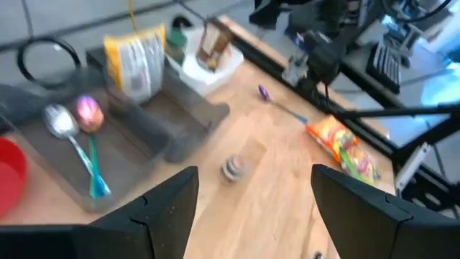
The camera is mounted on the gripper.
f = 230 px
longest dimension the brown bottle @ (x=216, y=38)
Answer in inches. around 4.2 inches
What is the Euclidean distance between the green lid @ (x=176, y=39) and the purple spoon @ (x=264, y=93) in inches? around 10.5 inches
